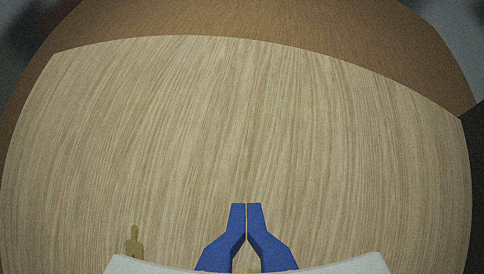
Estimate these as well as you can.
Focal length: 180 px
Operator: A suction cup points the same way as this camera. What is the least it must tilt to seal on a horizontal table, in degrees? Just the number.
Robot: 21
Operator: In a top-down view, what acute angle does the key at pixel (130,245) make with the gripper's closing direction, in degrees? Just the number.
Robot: 87
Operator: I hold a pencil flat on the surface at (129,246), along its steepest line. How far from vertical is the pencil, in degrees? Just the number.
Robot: 90
